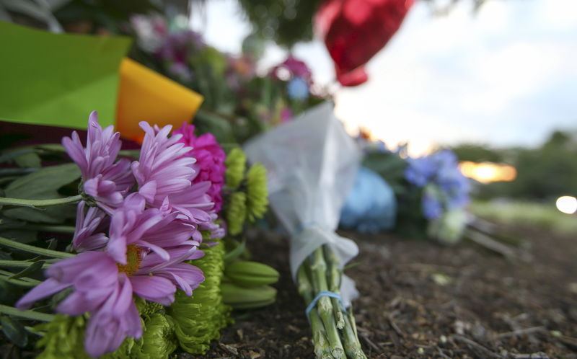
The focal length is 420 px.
The estimated depth of the green chrysanthemum flower at (x=201, y=306) from the camera is 30.4 cm.
Comparing the magenta flower at (x=100, y=164) with the white plastic wrapper at (x=311, y=183), the object at greater depth is the white plastic wrapper.
